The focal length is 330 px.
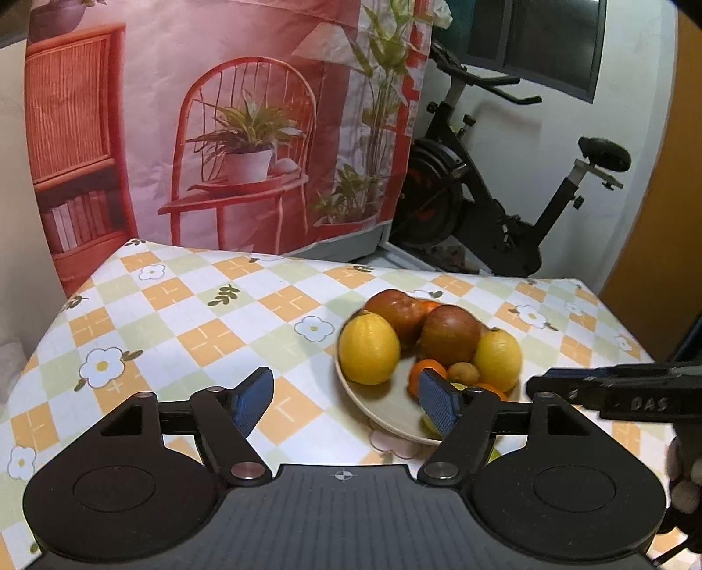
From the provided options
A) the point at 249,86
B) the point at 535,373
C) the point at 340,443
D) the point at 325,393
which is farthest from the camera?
the point at 249,86

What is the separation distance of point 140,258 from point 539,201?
1.495 meters

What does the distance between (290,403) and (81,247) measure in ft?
2.009

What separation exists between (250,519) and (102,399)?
0.293 meters

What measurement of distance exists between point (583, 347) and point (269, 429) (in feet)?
1.475

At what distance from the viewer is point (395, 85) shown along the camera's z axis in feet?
3.224

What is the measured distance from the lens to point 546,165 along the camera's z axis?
1.163 meters

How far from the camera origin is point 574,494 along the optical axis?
4.3 centimetres

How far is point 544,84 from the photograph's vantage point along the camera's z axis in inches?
41.97

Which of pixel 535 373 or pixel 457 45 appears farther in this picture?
pixel 457 45

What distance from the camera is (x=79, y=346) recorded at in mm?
278

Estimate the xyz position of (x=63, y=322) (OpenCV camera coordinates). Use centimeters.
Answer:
(-35.2, 3.1, 30.0)

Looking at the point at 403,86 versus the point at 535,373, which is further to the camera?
the point at 403,86

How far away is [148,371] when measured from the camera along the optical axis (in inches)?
11.02

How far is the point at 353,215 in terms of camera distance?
1.210m

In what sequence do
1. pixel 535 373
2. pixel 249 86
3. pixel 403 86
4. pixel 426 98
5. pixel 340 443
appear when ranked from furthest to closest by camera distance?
pixel 426 98, pixel 403 86, pixel 249 86, pixel 535 373, pixel 340 443

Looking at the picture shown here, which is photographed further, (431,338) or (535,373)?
(535,373)

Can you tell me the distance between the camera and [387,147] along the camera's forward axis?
1135mm

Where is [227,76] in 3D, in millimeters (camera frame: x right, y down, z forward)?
(-266, -506, 595)

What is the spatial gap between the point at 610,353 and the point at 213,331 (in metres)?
0.575

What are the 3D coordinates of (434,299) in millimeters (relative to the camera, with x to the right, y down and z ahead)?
(127, 4, 451)

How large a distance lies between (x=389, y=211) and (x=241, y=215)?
71.8 centimetres

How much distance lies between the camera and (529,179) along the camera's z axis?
1.244m
